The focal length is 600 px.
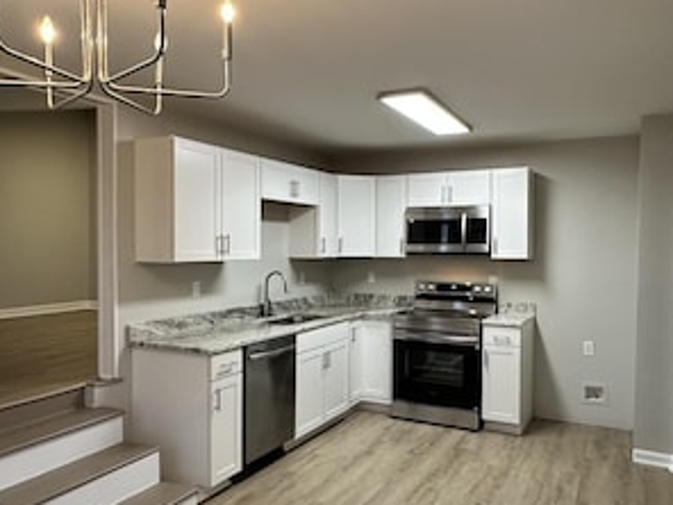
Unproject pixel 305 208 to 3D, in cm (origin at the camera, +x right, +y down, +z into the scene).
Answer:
(-30, -41, 563)

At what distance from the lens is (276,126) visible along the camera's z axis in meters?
4.86

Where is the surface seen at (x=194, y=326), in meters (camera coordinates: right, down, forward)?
(-1.06, 0.55, 4.41)

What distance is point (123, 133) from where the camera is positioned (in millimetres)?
3885

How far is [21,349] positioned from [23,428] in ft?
5.24

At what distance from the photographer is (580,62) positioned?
125 inches

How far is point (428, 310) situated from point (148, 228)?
2.81 metres

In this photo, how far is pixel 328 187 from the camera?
5692mm

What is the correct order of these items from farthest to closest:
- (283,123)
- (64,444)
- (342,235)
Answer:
(342,235)
(283,123)
(64,444)

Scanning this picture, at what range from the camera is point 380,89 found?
12.0ft

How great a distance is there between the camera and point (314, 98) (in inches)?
154

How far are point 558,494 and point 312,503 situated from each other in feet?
5.09

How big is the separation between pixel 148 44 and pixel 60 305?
10.6 ft

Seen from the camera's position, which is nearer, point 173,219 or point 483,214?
point 173,219

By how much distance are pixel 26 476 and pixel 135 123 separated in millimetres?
2210

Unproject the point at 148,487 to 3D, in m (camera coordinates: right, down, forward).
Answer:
(-1.06, 1.33, 3.34)

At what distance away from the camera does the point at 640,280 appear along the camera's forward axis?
4.47 m

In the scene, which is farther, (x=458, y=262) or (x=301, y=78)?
(x=458, y=262)

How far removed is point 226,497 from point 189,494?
21.0 inches

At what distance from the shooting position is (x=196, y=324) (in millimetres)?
4439

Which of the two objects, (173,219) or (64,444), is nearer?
(64,444)

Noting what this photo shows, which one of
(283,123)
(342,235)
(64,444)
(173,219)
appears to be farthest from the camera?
(342,235)

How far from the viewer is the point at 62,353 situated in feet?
14.9
